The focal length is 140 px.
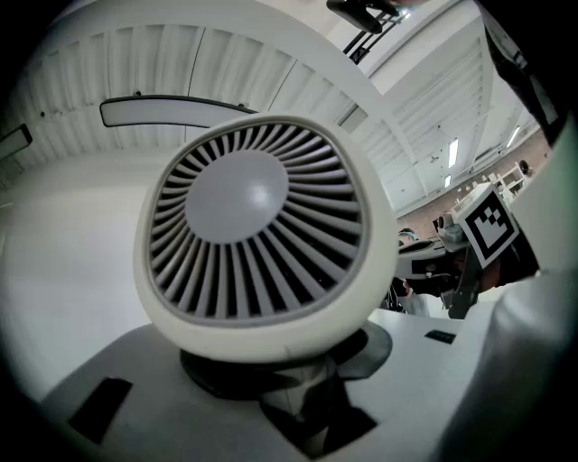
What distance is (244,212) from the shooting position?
0.282 ft

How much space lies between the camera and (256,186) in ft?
0.295

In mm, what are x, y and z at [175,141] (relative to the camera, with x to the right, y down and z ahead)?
(-1160, -920, 1004)

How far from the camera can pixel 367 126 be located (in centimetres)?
131.2

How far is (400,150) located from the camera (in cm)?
164.6

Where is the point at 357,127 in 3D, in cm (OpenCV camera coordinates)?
(83.0, -125.9, 132.5)

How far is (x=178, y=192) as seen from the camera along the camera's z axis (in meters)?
0.098

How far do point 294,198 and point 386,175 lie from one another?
3.108m

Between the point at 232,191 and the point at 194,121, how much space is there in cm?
108.9

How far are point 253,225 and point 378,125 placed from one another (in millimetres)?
2133

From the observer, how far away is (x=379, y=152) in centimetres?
170.9

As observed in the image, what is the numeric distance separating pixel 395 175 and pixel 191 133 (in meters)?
3.381

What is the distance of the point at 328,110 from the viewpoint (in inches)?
46.48

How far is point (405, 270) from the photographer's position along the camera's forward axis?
0.486 feet

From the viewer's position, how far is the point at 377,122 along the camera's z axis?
1.237 meters

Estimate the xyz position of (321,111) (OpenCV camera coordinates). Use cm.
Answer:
(34.9, -130.4, 118.6)
